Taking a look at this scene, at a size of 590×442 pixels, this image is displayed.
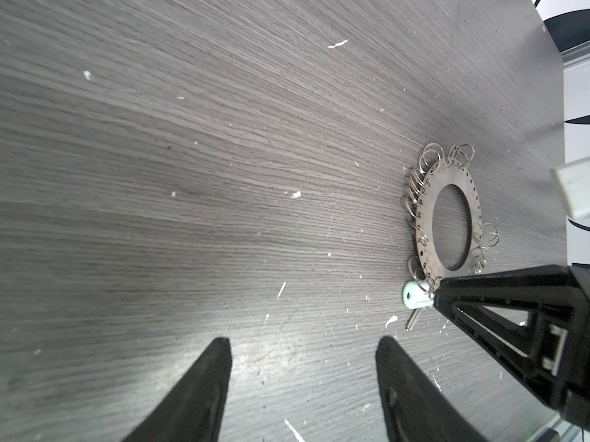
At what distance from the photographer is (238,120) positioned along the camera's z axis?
143 millimetres

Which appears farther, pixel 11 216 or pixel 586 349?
pixel 586 349

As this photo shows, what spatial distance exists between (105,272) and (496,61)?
1.667 feet

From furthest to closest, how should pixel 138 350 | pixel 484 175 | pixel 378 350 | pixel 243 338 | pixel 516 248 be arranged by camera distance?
pixel 516 248
pixel 484 175
pixel 243 338
pixel 138 350
pixel 378 350

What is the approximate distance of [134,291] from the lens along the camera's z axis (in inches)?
4.62

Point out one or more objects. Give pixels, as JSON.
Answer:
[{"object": "keyring", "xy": [451, 176]}]

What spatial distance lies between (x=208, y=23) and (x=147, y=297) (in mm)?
138

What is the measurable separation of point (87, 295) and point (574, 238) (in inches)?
34.09

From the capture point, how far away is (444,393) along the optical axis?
0.254m

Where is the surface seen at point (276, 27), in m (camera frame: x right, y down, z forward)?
(-0.012, -0.118, 0.156)

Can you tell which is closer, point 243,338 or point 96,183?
point 96,183

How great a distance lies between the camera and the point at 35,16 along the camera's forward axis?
0.099 metres

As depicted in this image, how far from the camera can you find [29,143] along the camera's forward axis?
3.89 inches

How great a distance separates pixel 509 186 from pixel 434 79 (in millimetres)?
219

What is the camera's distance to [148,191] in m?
0.120

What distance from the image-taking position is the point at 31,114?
0.099 m

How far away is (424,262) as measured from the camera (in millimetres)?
230

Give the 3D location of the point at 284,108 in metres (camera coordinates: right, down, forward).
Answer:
(-0.006, -0.069, 0.159)
